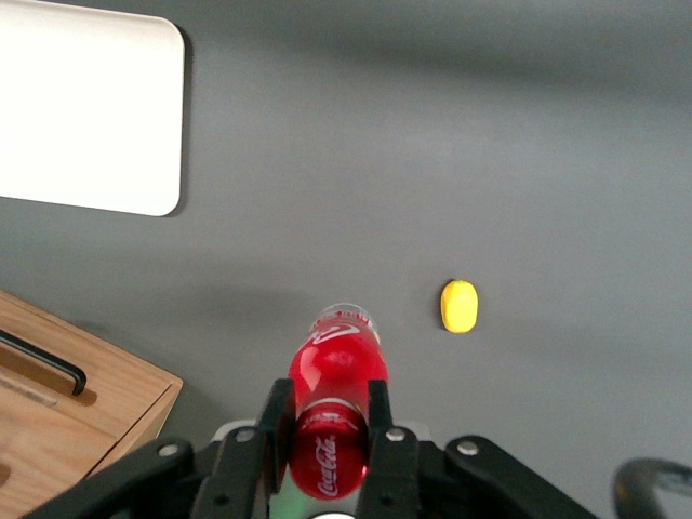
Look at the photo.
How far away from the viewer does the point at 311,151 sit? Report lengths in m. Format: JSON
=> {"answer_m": 0.591}
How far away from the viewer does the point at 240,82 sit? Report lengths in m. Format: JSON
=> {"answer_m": 0.571}
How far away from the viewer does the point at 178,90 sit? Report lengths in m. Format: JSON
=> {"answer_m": 0.572}
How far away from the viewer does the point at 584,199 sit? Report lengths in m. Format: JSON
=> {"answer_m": 0.601}
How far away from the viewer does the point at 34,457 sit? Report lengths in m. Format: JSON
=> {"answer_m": 0.456}
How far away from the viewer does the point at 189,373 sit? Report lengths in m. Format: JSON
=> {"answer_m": 0.674}
